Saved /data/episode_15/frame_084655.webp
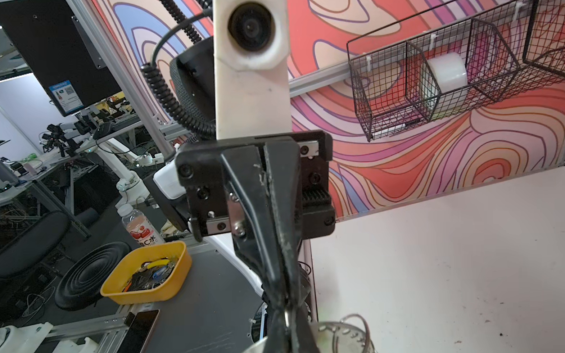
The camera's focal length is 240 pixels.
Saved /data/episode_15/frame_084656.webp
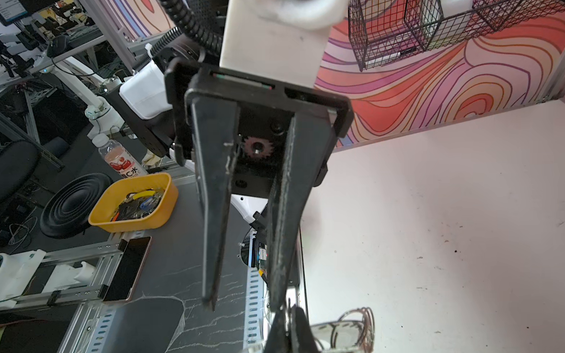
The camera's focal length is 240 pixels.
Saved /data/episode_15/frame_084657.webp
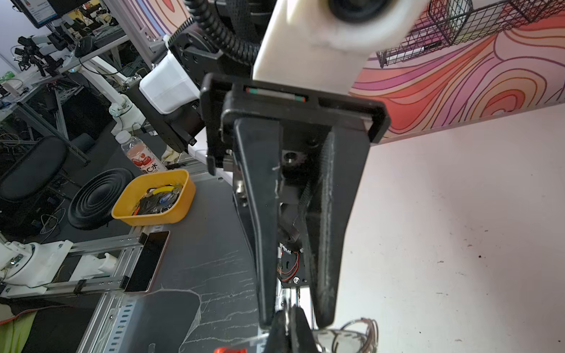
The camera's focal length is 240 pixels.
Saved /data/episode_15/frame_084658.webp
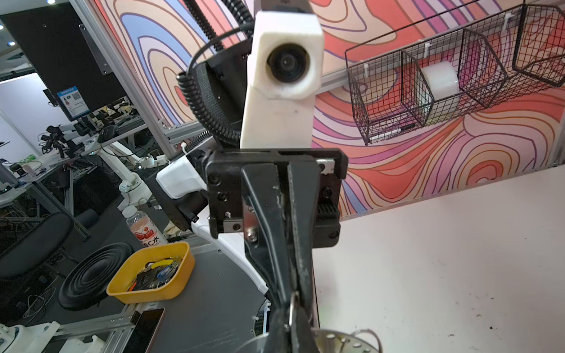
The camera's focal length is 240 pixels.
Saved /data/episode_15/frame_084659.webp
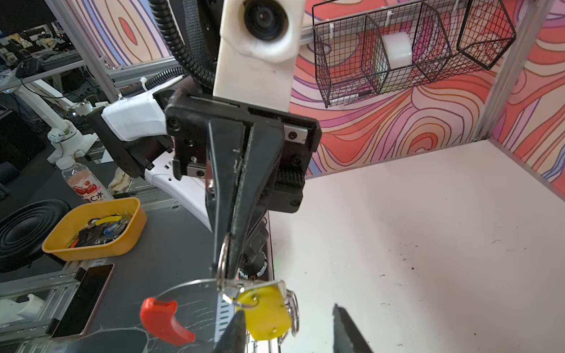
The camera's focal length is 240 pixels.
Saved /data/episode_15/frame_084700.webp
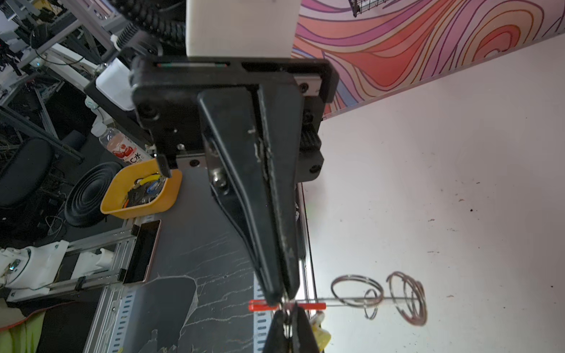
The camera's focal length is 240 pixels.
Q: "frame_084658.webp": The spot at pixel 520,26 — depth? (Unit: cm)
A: 50.0cm
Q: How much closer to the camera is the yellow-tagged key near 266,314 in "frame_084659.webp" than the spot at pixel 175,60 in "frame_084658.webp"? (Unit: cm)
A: 45.8cm
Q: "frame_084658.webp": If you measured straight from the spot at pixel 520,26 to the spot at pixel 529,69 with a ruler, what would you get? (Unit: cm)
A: 8.5cm
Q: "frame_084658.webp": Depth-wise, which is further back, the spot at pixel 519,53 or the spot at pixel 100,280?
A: the spot at pixel 100,280
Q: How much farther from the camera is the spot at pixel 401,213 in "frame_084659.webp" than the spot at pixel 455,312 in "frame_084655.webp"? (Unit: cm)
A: 18.7cm
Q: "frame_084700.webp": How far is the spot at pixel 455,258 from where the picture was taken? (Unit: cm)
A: 40.2cm
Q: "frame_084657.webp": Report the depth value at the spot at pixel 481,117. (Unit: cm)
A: 69.8cm
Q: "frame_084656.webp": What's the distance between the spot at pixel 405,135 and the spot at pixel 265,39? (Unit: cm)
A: 69.1cm
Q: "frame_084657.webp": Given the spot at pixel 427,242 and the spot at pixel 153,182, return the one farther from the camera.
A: the spot at pixel 153,182
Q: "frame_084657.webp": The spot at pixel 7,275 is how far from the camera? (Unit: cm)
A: 65.5cm
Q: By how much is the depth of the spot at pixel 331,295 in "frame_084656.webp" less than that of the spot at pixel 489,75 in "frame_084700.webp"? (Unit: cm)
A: 8.3cm
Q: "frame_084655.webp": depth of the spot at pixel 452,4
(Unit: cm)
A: 49.1cm
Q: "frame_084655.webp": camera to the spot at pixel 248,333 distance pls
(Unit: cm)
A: 52.3cm
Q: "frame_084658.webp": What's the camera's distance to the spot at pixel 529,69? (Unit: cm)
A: 49.8cm
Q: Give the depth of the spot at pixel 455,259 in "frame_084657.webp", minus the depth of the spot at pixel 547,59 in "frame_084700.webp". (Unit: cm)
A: -7.5cm
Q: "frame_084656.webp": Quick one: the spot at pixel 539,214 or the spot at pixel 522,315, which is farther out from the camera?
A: the spot at pixel 539,214
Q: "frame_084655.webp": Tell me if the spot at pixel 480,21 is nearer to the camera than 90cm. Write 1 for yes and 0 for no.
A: 1
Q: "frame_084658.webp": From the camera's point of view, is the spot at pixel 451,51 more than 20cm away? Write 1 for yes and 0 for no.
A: 1
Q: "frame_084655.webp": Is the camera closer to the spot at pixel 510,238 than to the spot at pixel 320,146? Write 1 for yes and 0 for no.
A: 0
